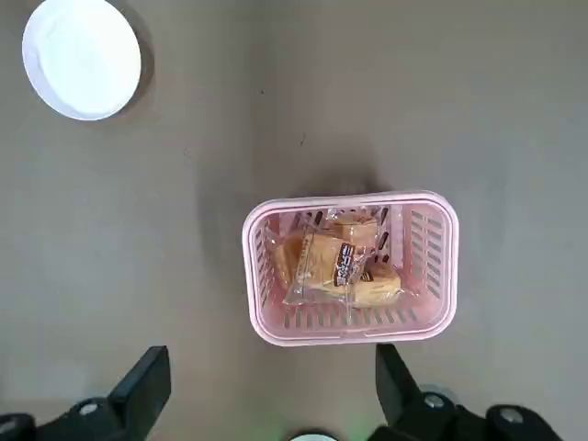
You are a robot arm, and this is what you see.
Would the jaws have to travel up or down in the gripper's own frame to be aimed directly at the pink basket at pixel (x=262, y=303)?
down
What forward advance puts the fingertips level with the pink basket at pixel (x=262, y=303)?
324mm
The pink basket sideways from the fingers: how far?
38mm left
